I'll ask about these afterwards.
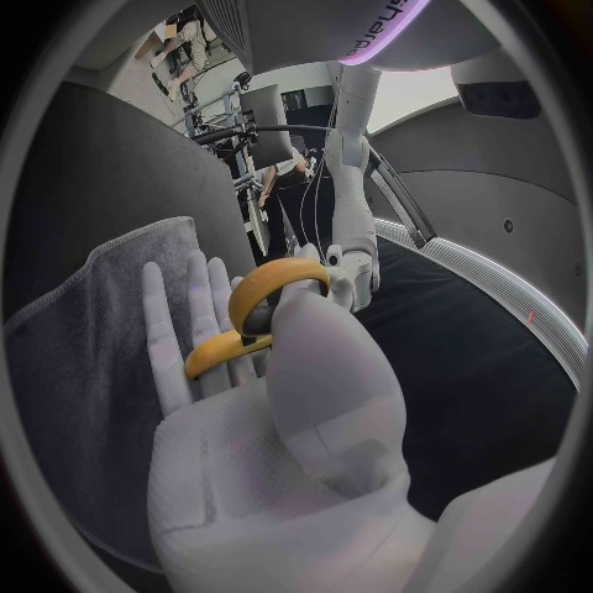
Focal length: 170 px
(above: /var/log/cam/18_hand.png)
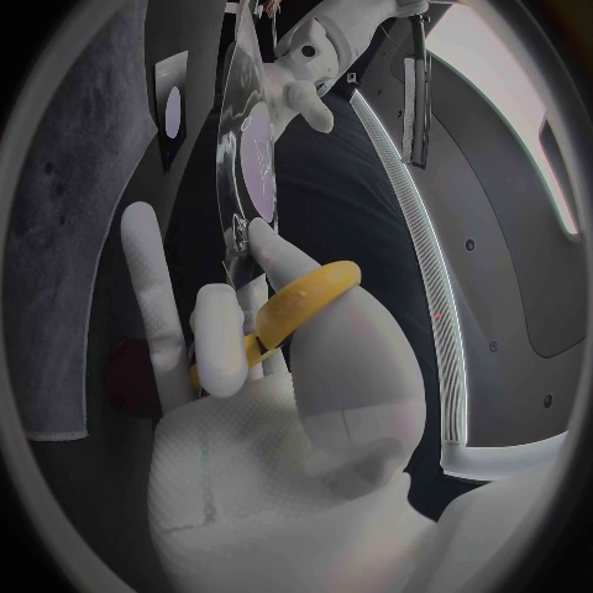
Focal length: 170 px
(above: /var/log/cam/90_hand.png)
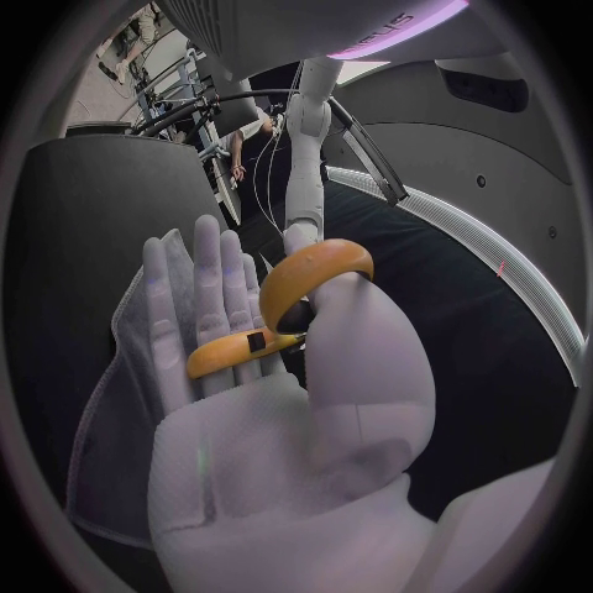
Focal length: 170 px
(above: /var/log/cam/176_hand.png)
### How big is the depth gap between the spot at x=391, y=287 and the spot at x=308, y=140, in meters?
0.761 meters.

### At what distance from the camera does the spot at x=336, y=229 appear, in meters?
Approximately 1.765 meters.

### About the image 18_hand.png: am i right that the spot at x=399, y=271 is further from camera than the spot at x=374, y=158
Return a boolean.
True

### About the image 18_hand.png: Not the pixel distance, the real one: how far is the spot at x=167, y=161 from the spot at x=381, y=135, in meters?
approx 2.222 meters

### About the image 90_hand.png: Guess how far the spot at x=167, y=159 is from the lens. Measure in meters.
Approximately 0.230 meters.

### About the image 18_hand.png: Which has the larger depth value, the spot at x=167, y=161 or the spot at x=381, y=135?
The spot at x=381, y=135 is the more distant one.

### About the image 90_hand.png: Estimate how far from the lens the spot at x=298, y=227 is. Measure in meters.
Somewhere near 0.982 meters.

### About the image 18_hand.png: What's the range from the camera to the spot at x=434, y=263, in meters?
About 1.446 meters.

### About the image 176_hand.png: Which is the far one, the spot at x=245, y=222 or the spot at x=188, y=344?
The spot at x=245, y=222 is further.

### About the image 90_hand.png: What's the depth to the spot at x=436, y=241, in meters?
1.106 meters from the camera.

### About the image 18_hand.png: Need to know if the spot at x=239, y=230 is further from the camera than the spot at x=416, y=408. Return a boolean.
False

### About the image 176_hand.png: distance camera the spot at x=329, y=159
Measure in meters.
It's 2.398 meters away.

